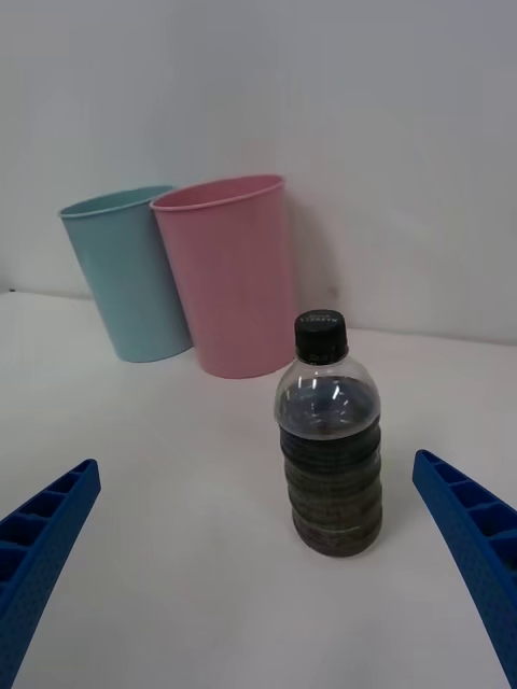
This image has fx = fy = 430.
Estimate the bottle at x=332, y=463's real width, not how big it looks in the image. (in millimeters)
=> approximately 65 millimeters
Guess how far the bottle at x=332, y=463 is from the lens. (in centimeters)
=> approximately 26.3 centimeters
